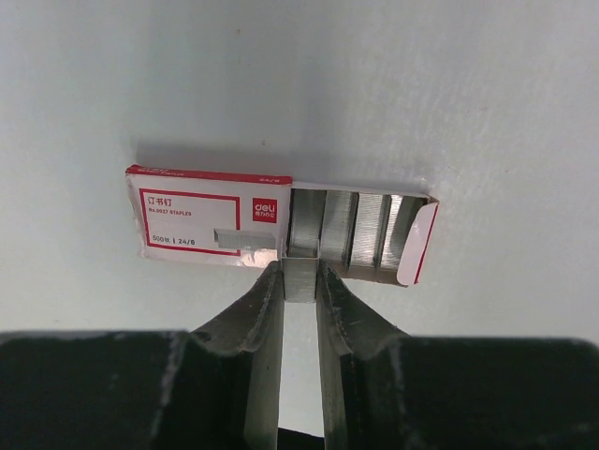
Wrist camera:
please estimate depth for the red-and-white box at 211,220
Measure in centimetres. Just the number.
15.2
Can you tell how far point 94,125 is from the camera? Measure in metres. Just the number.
0.153
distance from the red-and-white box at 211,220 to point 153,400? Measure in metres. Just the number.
0.125
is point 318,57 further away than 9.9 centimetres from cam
Yes.
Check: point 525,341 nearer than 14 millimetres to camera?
No.
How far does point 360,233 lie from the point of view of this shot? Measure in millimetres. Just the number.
154
